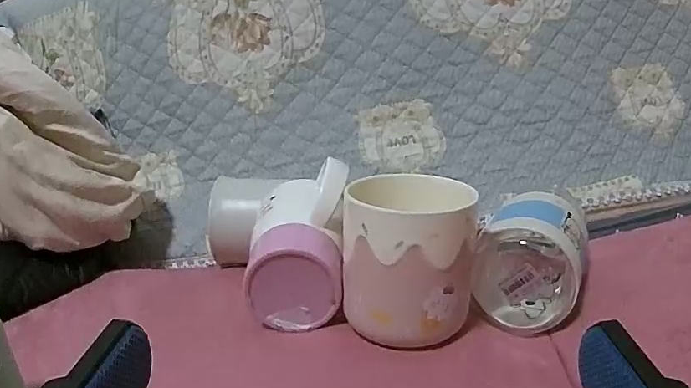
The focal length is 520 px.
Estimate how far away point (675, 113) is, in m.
0.515
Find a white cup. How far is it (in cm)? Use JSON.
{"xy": [233, 213], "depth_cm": 41.7}
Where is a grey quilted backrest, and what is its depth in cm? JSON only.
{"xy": [449, 45], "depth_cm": 55.3}
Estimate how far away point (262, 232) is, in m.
0.347
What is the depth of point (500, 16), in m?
0.549
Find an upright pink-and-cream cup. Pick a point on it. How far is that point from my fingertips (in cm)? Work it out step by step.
Where the fingertips would meet: pixel (369, 317), depth ≈ 12.9 cm
Upright pink-and-cream cup: pixel (408, 262), depth ≈ 28.5 cm
Forward = object depth − fingertip depth = 28.5 − 12.9 = 15.6 cm
Right of the fingertips ≈ 2.3 cm
Down from the fingertips ≈ 1.2 cm
Distance = √(forward² + right² + down²) = √(15.6² + 2.3² + 1.2²) = 15.8 cm
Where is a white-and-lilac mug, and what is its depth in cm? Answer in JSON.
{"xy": [290, 270], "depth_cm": 31.8}
